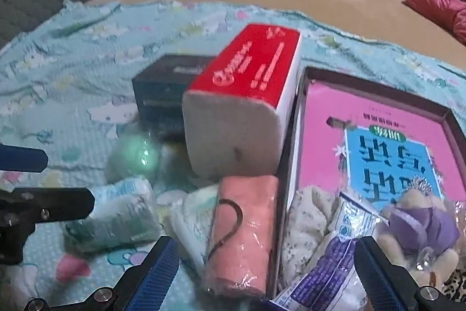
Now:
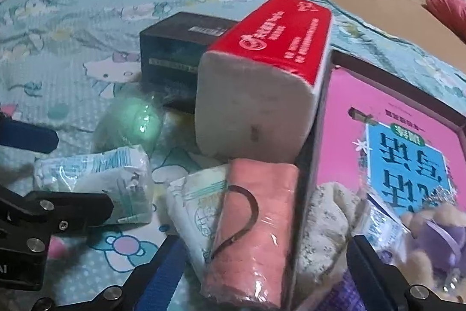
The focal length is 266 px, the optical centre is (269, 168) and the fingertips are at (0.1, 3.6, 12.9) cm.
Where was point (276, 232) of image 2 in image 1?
[258, 233]
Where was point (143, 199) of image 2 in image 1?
[150, 218]
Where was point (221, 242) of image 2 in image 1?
[214, 245]
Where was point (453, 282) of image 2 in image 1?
[426, 260]
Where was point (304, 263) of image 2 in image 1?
[287, 257]
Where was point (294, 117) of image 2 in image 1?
[265, 136]
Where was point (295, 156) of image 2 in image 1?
[275, 168]
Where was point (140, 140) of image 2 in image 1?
[143, 171]
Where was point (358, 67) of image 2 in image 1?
[333, 78]
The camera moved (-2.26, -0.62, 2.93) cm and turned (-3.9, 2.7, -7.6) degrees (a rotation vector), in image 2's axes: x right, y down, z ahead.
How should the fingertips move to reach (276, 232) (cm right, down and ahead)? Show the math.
In image 1: (258, 233)
Lens distortion: small
Corrected for the turn = (258, 233) rotated by (3.9, -2.7, 7.6) degrees = (238, 212)
Shift in x = 238 - 276 = -38 px
Pixels from centre = 238 - 269 = -31 px
Depth = (focal length · move right - pixels from centre · move ahead) / shift = (266 · (-2.26) - (-31) · 2.93) / (-38) = (-601.16 - (-90.83)) / (-38) = -510.33 / (-38) = 13.4 cm
Right of the camera = (x - centre x) · depth / focal length = (276 - 269) · 13.4 / 266 = 0.4 cm
Down from the camera = (y - centre y) · depth / focal length = (232 - 168) · 13.4 / 266 = 3.2 cm
From the fingertips = (right, down, depth) - fingertips = (0.4, 3.2, 13.4) - (0.1, 3.6, 12.9) = (0.3, -0.4, 0.5) cm
Would closing now pinch that exact spot? maybe
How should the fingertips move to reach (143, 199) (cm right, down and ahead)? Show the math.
In image 1: (150, 218)
Lens distortion: too large to triangulate
Depth ≈ 14.3 cm
Right of the camera ≈ -7.4 cm
Down from the camera ≈ 1.8 cm
From the fingertips = (right, down, depth) - fingertips = (-7.4, 1.8, 14.3) - (0.1, 3.6, 12.9) = (-7.5, -1.8, 1.4) cm
Would closing now pinch that exact spot? no
